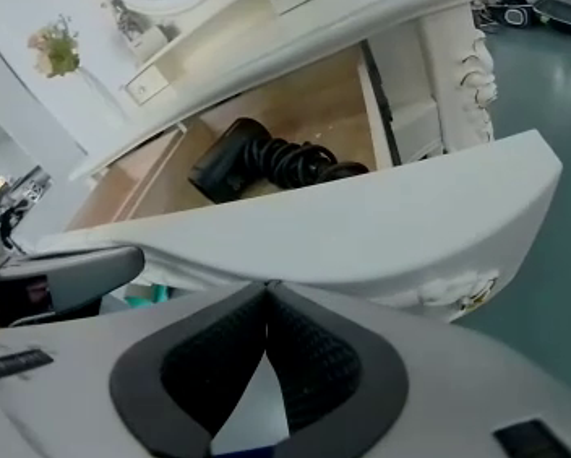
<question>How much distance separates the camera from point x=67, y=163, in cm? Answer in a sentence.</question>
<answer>It's about 101.9cm away.</answer>
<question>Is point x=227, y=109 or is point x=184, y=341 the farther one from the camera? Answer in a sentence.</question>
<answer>Point x=227, y=109 sits farther back.</answer>
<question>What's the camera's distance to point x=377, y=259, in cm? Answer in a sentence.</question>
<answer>Its depth is about 9.0cm.</answer>
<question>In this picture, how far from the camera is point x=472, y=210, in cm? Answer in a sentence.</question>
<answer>The camera is 7.8cm from point x=472, y=210.</answer>
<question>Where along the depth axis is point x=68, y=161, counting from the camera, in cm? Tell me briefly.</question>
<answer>About 102.4cm from the camera.</answer>
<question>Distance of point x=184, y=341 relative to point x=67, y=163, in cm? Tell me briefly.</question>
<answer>153.4cm or so.</answer>
